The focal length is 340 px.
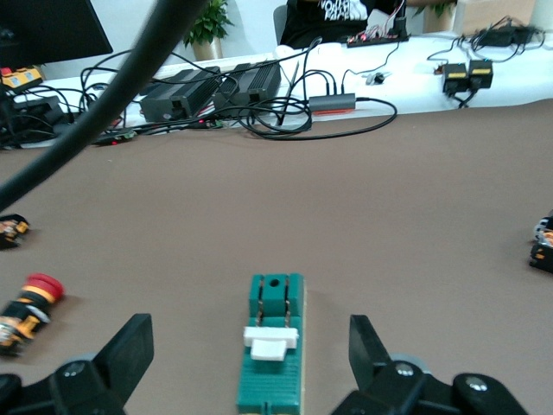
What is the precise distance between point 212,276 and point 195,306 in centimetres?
4.0

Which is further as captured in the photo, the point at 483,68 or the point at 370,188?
the point at 483,68

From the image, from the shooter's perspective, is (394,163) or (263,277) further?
(394,163)

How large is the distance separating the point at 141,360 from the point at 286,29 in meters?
1.72

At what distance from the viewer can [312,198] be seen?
45.4 centimetres

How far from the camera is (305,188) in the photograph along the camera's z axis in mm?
476

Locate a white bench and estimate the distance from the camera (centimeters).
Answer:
[415,85], 76.7 centimeters

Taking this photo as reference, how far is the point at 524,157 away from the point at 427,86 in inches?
13.91

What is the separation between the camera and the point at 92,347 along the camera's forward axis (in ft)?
1.02

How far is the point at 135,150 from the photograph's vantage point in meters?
0.67

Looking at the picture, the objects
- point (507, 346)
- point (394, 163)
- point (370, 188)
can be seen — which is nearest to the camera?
point (507, 346)

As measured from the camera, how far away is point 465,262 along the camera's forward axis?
331 millimetres

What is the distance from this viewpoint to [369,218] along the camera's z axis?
1.331ft

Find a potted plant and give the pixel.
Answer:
(207, 24)

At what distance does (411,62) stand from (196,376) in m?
0.94

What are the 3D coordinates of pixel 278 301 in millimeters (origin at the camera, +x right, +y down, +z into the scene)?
(0, 72, 268)

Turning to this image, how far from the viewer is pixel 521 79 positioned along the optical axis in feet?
2.29

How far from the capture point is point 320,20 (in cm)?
149.5

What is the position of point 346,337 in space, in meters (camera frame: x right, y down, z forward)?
(0.057, 0.107, 0.284)

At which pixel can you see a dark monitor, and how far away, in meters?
[47, 30], 0.764 meters
